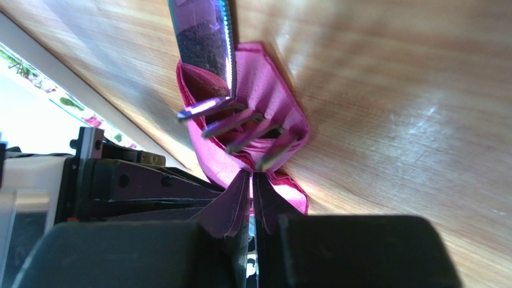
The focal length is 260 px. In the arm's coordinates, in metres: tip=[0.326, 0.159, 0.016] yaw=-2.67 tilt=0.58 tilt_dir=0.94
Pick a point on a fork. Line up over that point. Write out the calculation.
Fork: at (231, 124)
Going straight down, the gripper lands at: (258, 162)
Offset right in the picture ≈ -0.004 m
Offset up in the picture ≈ 0.060 m
Picture right, in the arm's axes = (cos(yaw), sin(yaw)) = (cos(-2.67), sin(-2.67)) = (-0.891, -0.454)
Picture up, in the arm's axes = (-sin(yaw), cos(yaw)) = (0.454, -0.891)
Move = offset right × picture right + offset up × picture up = -0.004 × (-0.891, -0.454) + 0.060 × (0.454, -0.891) = (0.031, -0.052) m
Goal = tip + move = (0.326, 0.159) + (0.031, -0.052) = (0.357, 0.107) m
Length of the move = √(0.031² + (-0.052)²) = 0.061 m
Lined up before the move (within 0.02 m)? 0.061 ≥ 0.02, so no
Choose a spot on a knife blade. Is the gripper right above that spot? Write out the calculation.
Knife blade: at (204, 42)
Going straight down, the gripper lands at: (258, 162)
Offset right in the picture ≈ -0.015 m
Offset up in the picture ≈ 0.086 m
Picture right, in the arm's axes = (cos(yaw), sin(yaw)) = (cos(-2.67), sin(-2.67)) = (-0.891, -0.454)
Picture up, in the arm's axes = (-sin(yaw), cos(yaw)) = (0.454, -0.891)
Move = offset right × picture right + offset up × picture up = -0.015 × (-0.891, -0.454) + 0.086 × (0.454, -0.891) = (0.052, -0.070) m
Goal = tip + move = (0.326, 0.159) + (0.052, -0.070) = (0.378, 0.089) m
Length of the move = √(0.052² + (-0.070)²) = 0.087 m
Lined up (within 0.02 m)? 0.087 ≥ 0.02, so no
